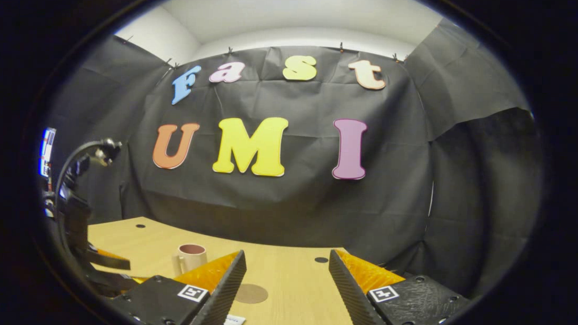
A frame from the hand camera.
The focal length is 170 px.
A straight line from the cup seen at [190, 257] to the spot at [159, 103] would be 54.2 inches long.
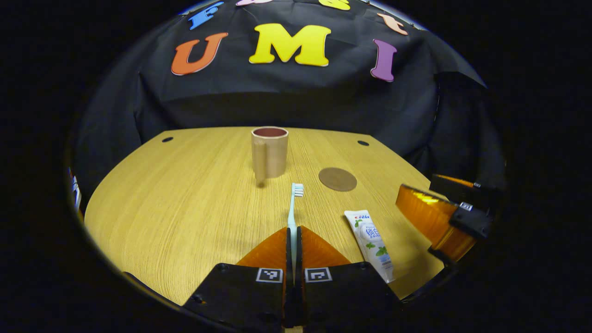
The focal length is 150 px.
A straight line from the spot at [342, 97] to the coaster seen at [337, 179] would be 18.8 inches long.
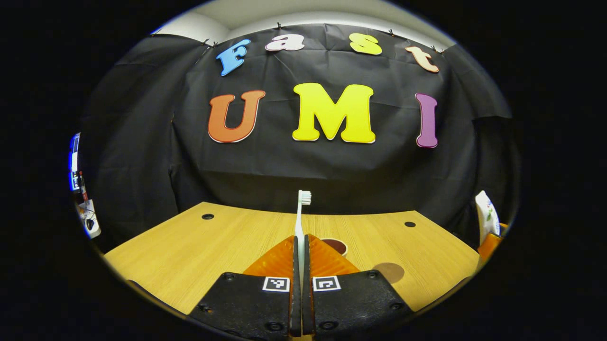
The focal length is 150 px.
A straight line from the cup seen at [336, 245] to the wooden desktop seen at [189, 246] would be 15.9 inches long.
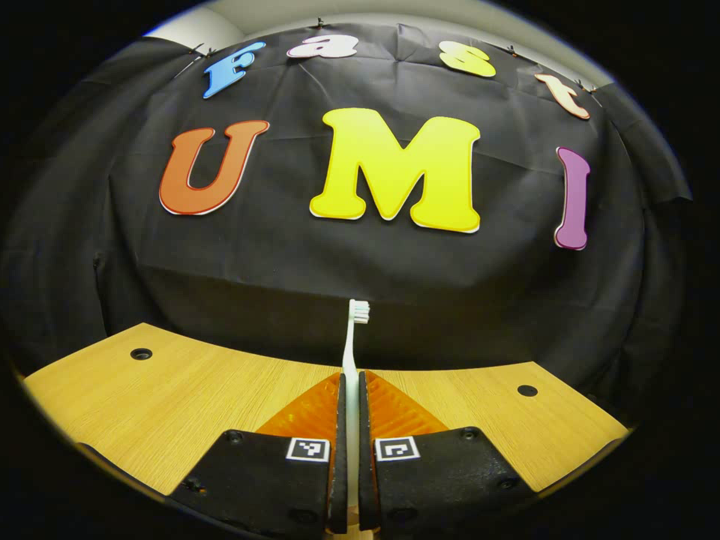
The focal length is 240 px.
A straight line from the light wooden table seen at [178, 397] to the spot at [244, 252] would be 13.1 inches long.
